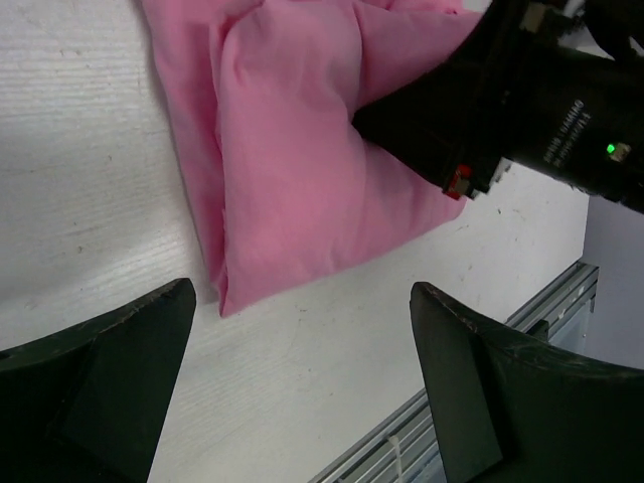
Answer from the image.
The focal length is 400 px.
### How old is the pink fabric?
I can't tell its age from the photo.

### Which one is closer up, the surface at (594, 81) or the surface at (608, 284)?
the surface at (594, 81)

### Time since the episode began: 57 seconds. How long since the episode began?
The episode began 57 seconds ago.

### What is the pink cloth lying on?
A pale tabletop

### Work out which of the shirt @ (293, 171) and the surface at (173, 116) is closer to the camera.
the surface at (173, 116)

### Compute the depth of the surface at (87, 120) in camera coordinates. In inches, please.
approx. 7.1 inches

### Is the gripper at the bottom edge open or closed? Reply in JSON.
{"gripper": "open"}

